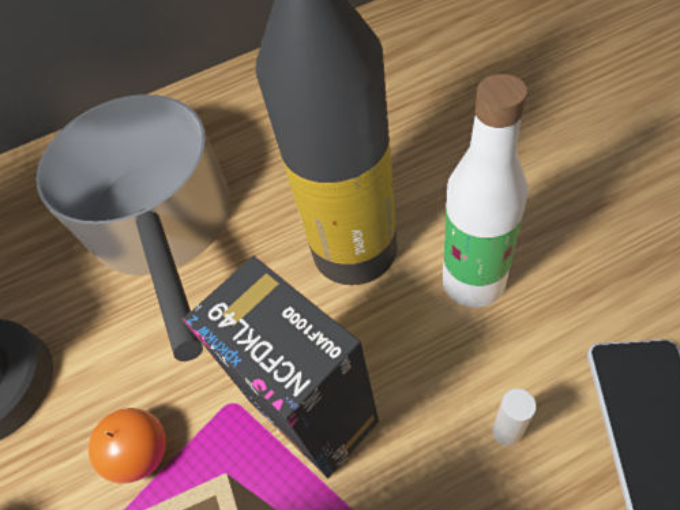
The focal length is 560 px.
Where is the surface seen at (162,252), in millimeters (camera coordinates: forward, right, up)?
(476, -149, 2)

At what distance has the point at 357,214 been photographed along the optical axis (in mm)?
465

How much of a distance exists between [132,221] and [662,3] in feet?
2.303

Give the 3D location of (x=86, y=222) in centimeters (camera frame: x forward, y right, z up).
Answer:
(51.8, -23.1, 2.9)

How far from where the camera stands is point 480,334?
511 millimetres

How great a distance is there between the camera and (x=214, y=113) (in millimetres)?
720

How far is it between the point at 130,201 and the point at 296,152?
1.046 ft

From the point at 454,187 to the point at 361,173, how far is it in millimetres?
70

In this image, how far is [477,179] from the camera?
1.302 ft

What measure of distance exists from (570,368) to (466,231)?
16.3 centimetres

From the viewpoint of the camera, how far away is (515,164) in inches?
15.48

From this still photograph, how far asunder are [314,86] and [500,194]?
15.0cm

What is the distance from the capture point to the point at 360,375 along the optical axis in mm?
375

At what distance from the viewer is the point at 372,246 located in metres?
0.509

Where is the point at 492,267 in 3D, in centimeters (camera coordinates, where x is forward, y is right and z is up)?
(46.9, 12.8, -1.1)

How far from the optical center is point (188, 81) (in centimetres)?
76.2

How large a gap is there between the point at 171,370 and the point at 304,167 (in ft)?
0.806

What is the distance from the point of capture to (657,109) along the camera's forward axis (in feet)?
2.070
